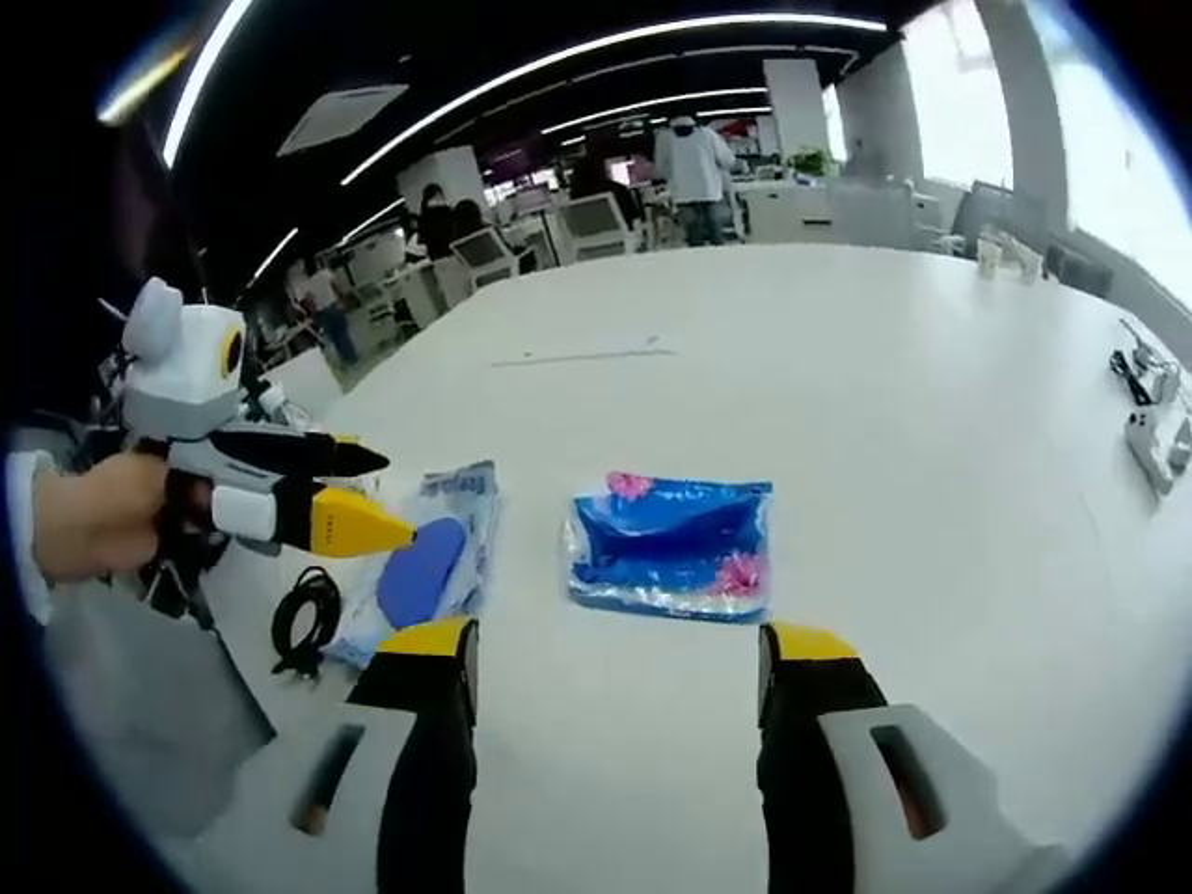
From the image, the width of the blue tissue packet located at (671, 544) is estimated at 13.3 centimetres.
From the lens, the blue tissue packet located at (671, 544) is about 25.0 centimetres away.
